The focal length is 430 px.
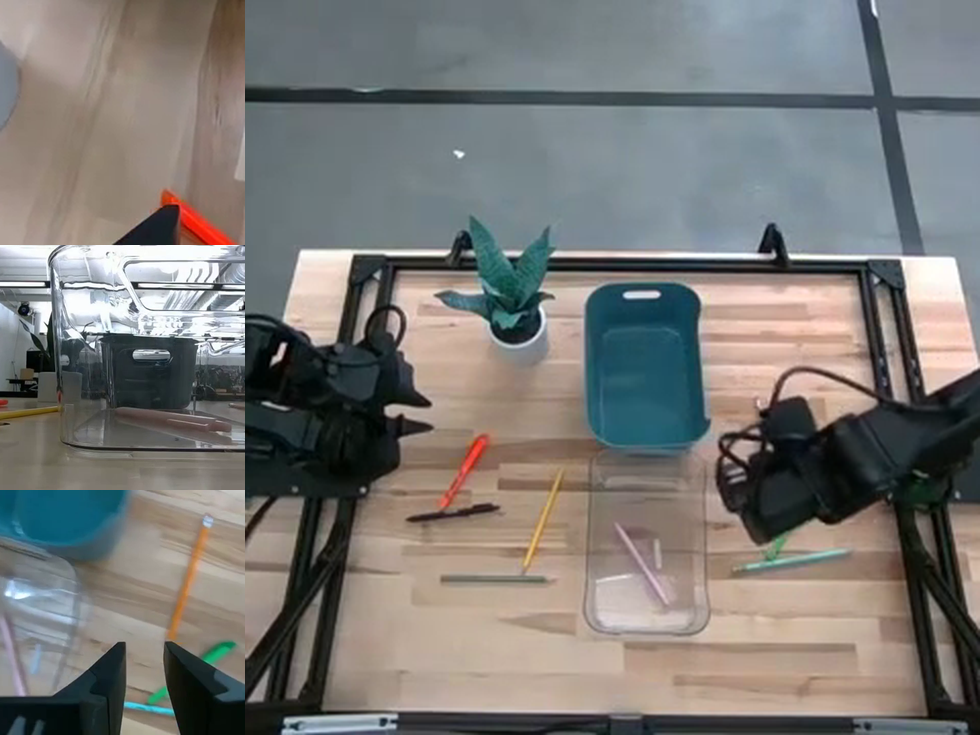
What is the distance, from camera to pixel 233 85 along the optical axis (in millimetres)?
327

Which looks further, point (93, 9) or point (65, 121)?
point (93, 9)

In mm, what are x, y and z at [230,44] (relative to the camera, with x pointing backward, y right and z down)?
(-340, 87, -62)

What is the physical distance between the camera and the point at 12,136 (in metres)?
0.338

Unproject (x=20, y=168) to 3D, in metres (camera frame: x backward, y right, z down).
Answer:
(-0.328, -0.071, 0.034)

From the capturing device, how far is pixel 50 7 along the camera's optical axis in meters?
0.375

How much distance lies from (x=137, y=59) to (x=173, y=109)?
5.1 cm

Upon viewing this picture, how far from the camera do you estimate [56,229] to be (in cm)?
30.8

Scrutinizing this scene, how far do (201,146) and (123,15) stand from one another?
12.9 cm

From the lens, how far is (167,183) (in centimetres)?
30.8

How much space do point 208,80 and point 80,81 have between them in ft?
0.322

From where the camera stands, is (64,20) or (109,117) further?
(64,20)

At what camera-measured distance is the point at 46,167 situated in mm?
326

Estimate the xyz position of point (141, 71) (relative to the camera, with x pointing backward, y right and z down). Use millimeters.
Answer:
(-342, 16, -40)

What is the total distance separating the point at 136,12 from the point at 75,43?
5.5cm

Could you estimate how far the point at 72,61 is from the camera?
0.354m

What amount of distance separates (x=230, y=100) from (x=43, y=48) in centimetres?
15.3

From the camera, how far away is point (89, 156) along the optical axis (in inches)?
12.75

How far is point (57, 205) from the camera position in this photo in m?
0.314

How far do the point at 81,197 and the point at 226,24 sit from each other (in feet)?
0.582

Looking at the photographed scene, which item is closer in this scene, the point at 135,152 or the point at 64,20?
the point at 135,152
